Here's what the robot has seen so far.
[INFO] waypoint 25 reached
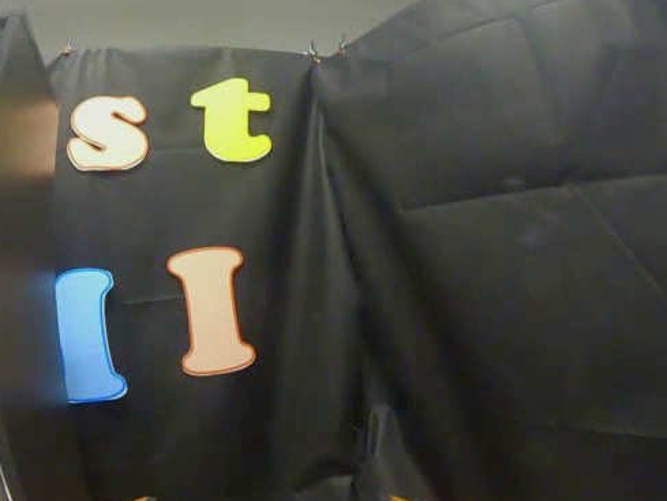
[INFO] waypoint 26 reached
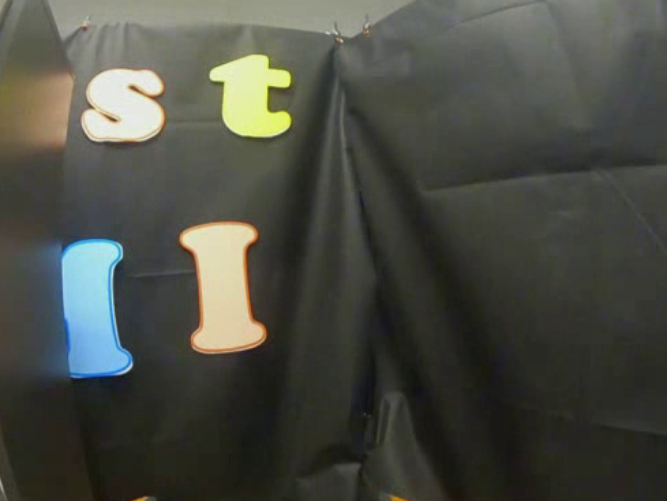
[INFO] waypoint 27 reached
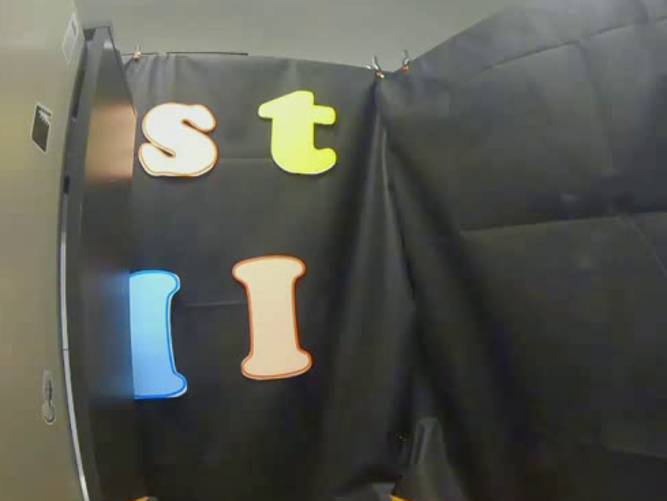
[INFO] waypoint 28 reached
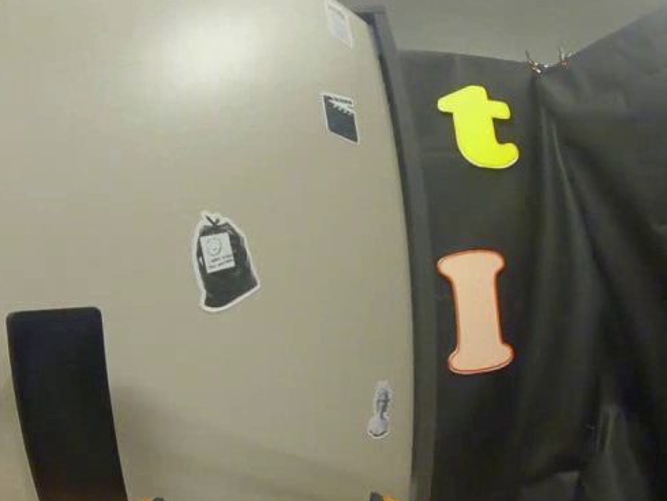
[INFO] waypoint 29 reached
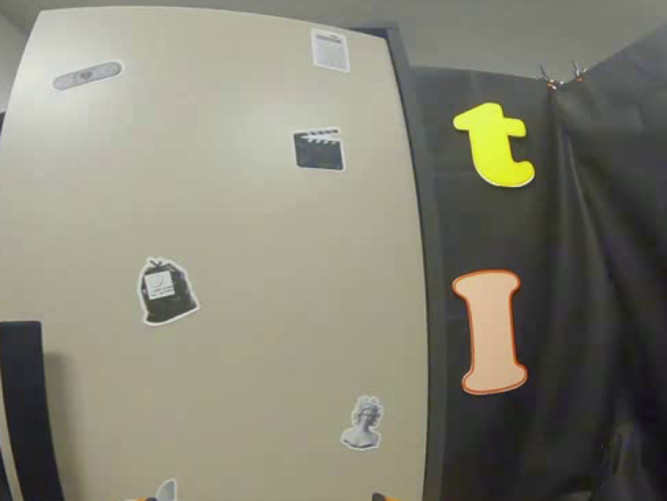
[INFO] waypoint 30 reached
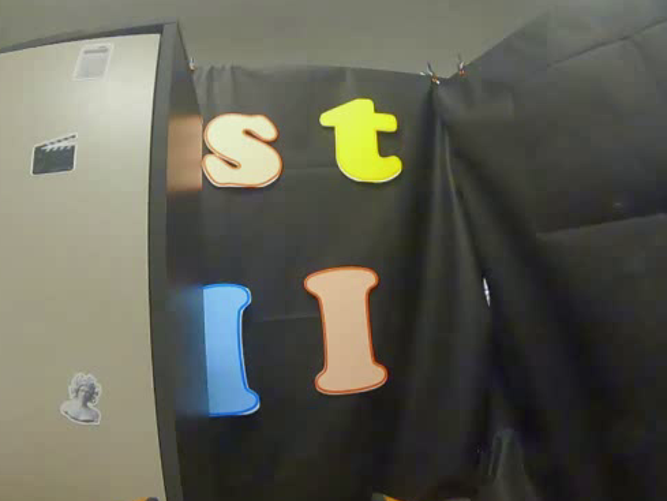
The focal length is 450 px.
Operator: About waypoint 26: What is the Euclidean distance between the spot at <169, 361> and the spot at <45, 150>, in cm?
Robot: 53.5 centimetres
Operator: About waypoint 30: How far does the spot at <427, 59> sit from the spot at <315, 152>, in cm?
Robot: 58.1 centimetres
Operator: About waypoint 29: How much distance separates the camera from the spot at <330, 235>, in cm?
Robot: 35.9 centimetres
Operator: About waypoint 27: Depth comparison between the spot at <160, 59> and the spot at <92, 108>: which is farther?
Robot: the spot at <160, 59>
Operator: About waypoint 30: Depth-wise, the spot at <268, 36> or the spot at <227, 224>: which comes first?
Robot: the spot at <227, 224>
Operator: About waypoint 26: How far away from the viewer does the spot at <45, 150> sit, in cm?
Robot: 45.8 centimetres
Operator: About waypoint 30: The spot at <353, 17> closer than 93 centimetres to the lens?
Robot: no
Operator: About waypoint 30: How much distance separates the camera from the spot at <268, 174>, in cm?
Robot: 97.9 centimetres
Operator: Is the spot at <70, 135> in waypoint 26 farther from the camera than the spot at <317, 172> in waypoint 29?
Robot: yes
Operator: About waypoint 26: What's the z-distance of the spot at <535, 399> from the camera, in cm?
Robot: 55.0 centimetres
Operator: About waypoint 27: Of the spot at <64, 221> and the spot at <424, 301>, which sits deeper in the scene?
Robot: the spot at <424, 301>
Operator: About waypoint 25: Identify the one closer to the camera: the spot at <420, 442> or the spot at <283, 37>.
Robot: the spot at <420, 442>
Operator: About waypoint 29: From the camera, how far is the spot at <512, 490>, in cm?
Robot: 81.6 centimetres
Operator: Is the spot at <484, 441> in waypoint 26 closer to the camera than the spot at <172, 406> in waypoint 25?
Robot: yes
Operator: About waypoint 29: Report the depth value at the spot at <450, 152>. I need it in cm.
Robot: 103.3 centimetres
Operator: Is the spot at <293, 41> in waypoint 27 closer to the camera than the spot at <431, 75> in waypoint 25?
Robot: no
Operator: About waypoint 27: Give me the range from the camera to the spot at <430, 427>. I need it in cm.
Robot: 88.7 centimetres
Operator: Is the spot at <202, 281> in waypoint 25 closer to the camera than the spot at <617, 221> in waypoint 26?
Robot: no
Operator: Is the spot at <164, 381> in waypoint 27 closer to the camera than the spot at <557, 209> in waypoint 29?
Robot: yes
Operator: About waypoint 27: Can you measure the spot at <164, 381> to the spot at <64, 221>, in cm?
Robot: 54.2 centimetres
